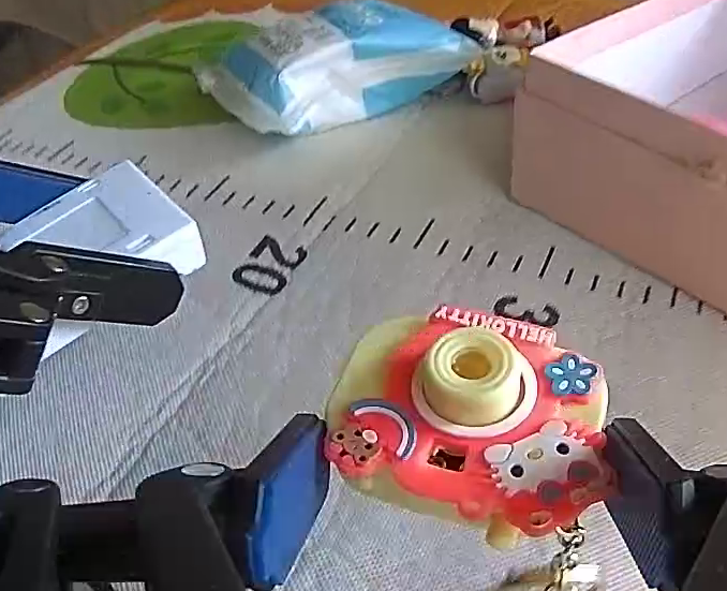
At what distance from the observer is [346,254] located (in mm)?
315

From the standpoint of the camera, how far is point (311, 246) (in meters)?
0.320

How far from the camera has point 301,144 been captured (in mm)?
382

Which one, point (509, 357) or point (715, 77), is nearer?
point (509, 357)

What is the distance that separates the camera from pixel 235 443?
0.811 ft

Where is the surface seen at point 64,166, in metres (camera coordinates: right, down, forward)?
(-0.151, -0.062, 0.380)

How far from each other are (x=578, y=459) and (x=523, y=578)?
9.4cm

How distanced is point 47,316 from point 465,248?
0.624 ft

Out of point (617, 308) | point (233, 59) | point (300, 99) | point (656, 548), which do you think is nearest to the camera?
point (656, 548)

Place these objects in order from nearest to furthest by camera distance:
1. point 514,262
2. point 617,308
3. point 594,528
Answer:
1. point 594,528
2. point 617,308
3. point 514,262

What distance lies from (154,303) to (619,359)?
15.5 centimetres

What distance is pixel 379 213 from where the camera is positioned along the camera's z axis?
33.4 cm

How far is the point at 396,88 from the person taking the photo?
0.385 meters

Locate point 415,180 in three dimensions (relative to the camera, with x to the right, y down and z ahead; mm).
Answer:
(23, -50, 350)

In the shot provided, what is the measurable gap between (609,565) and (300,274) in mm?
161

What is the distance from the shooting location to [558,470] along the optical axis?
4.72 inches

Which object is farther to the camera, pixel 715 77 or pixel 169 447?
pixel 715 77

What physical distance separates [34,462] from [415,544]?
0.126 metres

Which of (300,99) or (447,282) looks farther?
(300,99)

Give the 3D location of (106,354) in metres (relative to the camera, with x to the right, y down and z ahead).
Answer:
(-0.094, 0.022, 0.281)

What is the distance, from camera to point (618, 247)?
29.7cm

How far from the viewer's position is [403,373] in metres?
0.132

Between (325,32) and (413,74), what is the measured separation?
1.88 inches
